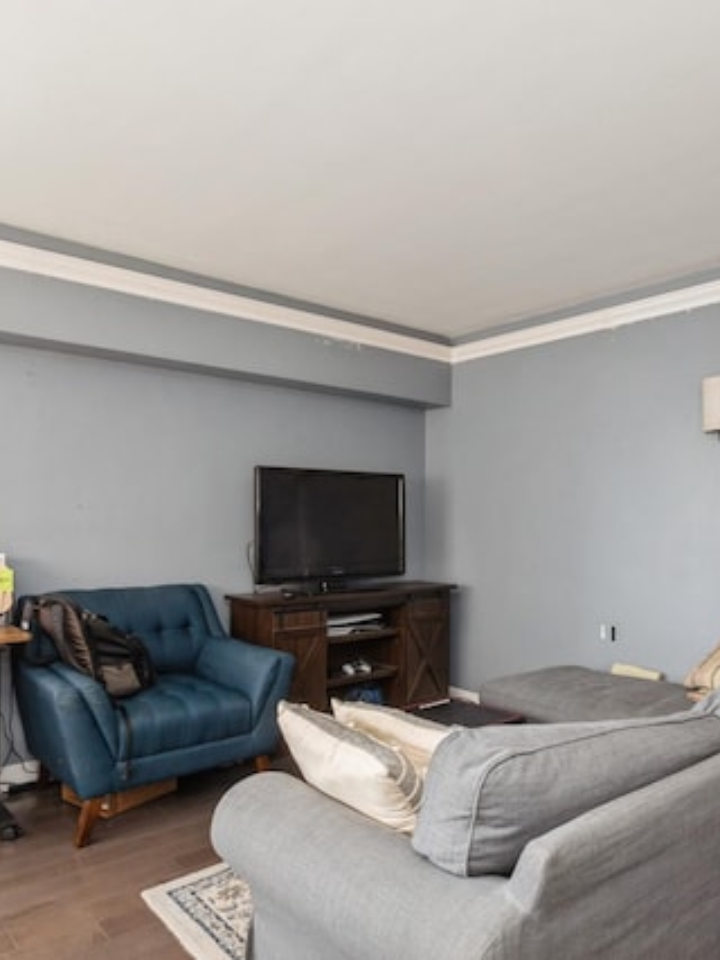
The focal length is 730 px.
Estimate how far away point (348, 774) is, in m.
1.527
